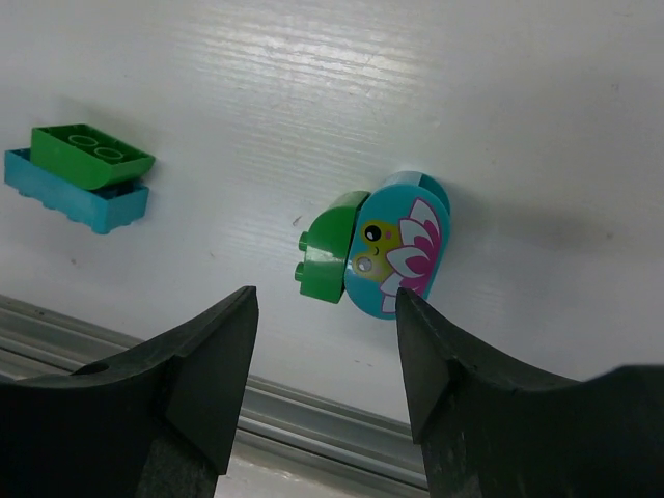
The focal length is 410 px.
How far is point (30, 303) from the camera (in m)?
0.29
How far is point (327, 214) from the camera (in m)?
0.17
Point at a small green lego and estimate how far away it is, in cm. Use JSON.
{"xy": [332, 250], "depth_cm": 17.9}
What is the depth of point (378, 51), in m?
0.18
